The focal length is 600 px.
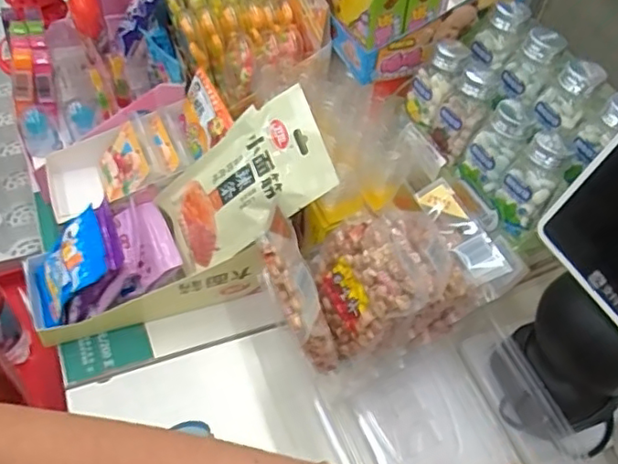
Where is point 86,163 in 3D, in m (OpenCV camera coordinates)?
(-0.229, -0.071, 0.617)

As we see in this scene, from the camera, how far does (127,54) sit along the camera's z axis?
664mm

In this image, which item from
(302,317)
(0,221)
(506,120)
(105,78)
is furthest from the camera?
(0,221)

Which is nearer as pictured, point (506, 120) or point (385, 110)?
point (506, 120)

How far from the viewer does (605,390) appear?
0.439 m

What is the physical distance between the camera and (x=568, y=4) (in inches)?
57.06

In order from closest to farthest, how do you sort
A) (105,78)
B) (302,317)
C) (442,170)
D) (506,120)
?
(302,317), (506,120), (442,170), (105,78)

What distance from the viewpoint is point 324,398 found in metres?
0.503

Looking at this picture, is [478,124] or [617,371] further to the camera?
[478,124]

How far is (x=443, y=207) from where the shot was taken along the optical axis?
1.639 ft

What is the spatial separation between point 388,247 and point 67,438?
26.0cm

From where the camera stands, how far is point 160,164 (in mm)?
565

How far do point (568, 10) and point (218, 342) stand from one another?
130.4 centimetres

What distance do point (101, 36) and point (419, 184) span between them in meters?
0.362

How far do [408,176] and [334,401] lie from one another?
0.658 ft

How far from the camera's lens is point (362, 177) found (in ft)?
1.674

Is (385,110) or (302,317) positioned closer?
(302,317)

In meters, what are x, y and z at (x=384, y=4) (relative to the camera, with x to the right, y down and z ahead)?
(0.062, -0.187, 0.492)

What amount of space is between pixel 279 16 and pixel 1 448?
49.7 centimetres

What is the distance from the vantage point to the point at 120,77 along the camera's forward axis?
592mm

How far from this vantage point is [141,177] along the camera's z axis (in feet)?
1.833

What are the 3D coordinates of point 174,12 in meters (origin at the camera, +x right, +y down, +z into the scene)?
(-0.139, -0.226, 0.619)

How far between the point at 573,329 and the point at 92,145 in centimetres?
47.1
